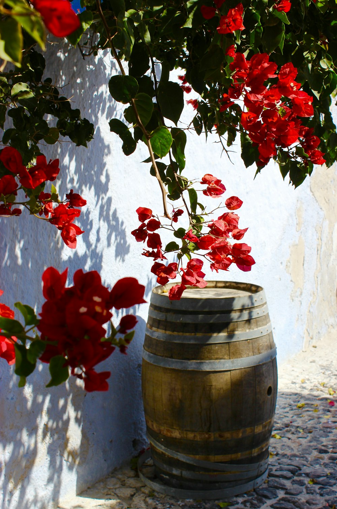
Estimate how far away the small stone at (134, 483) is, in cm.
200.2
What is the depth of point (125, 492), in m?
1.929
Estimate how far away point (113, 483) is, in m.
2.010
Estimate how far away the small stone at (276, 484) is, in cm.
198.9
